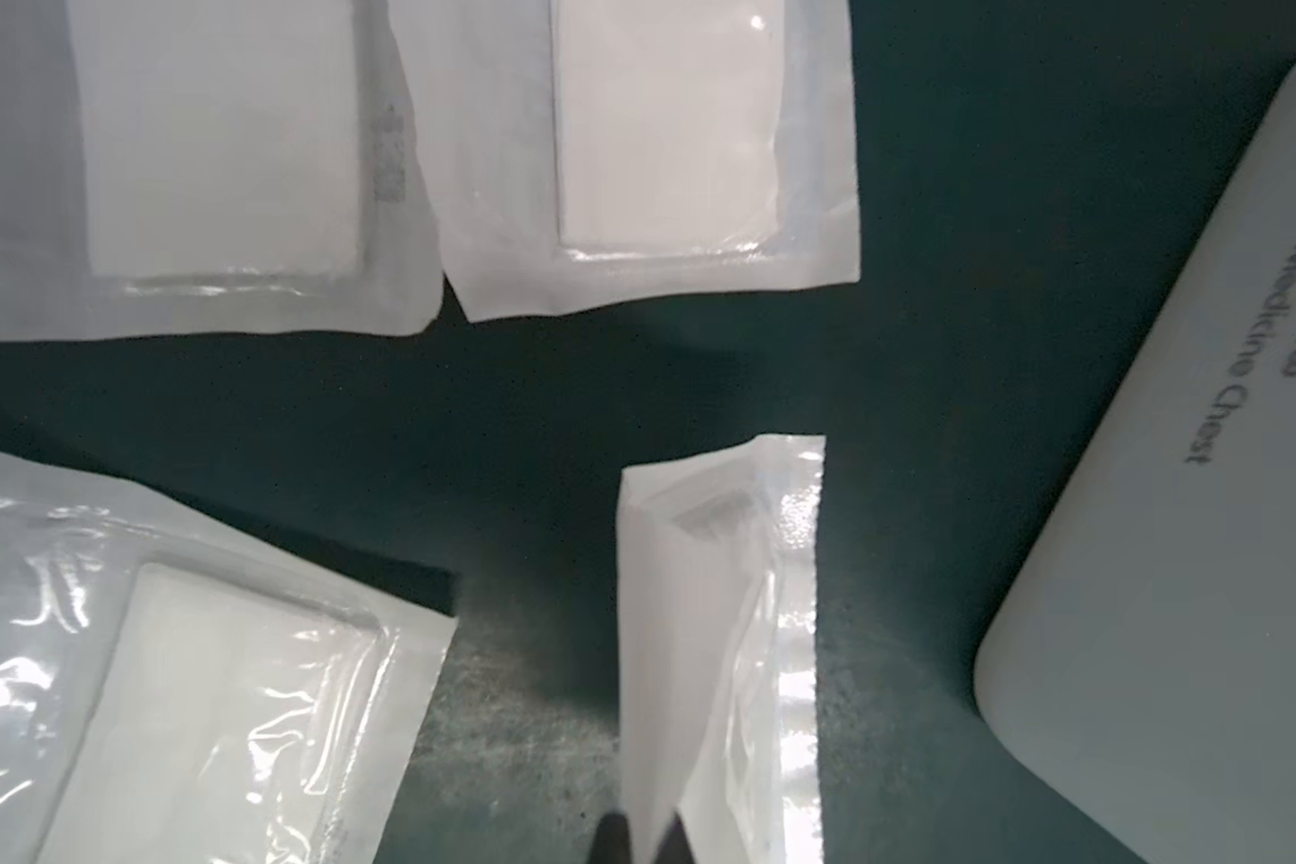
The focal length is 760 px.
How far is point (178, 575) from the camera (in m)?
0.157
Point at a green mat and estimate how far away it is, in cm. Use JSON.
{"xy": [970, 133], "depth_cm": 19.1}
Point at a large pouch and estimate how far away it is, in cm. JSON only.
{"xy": [85, 76], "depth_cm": 14.2}
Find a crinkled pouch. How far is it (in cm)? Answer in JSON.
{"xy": [62, 712], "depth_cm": 15.4}
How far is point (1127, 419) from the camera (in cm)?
19.7
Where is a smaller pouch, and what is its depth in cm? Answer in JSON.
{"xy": [653, 76], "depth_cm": 16.7}
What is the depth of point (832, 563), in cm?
19.6
